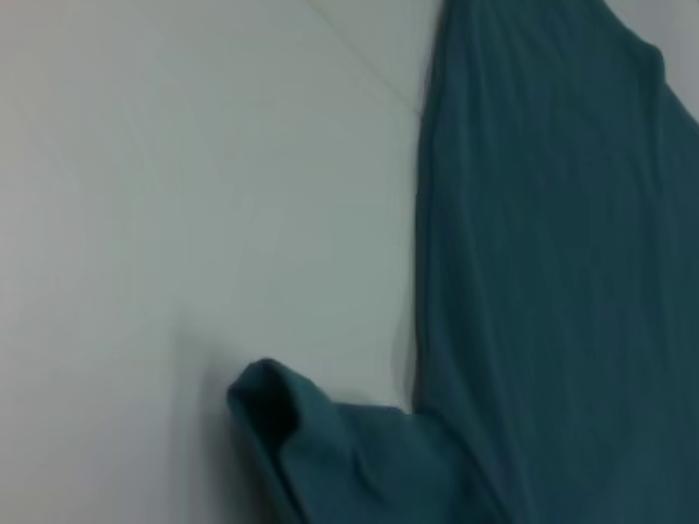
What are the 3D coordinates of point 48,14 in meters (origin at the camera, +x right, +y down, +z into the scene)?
(-0.069, -0.057, 0.242)

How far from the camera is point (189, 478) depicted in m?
0.21

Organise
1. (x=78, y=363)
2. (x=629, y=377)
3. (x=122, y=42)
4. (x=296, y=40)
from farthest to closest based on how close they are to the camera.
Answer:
1. (x=629, y=377)
2. (x=296, y=40)
3. (x=122, y=42)
4. (x=78, y=363)

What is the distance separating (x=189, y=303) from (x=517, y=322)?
0.503ft

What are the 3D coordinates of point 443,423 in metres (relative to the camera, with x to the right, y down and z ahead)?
(0.026, 0.044, 0.286)

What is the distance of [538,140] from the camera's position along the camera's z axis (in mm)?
455

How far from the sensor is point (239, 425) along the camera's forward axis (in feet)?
0.72

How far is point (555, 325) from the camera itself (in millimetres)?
379

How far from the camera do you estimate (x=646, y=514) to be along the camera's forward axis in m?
0.36

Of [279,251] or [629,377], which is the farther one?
[629,377]

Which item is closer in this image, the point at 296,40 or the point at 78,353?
the point at 78,353

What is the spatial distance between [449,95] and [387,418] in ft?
0.56

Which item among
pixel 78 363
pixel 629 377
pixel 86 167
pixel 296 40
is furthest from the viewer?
pixel 629 377

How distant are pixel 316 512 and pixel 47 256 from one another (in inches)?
3.11

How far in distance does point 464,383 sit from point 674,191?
1.068ft

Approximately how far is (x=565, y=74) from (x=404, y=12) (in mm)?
143

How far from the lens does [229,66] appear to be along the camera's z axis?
0.29 m

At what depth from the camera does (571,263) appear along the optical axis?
1.378 ft

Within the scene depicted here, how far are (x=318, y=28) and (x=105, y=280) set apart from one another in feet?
0.53

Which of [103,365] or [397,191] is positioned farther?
[397,191]

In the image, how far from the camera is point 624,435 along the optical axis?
37.7cm

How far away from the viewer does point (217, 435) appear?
21.9 cm

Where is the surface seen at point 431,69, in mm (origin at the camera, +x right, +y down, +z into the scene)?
(32, -75, 409)
